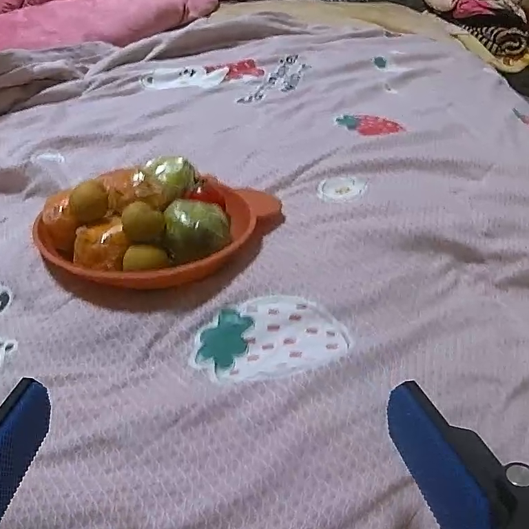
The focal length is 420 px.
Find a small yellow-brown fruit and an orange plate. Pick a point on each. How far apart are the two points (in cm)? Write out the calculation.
Small yellow-brown fruit: pixel (90, 195), depth ~ 24.7 cm
Orange plate: pixel (247, 208), depth ~ 27.7 cm
Offset in the image plane ~ 9.7 cm
Depth offset = 27.7 - 24.7 = 3.0 cm
Straight-line distance = sqrt(offset in the image plane**2 + depth offset**2) = sqrt(9.7**2 + 3.0**2) = 10.2 cm
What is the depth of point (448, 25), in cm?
122.7
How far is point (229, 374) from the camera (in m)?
0.20
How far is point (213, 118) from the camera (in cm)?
41.6
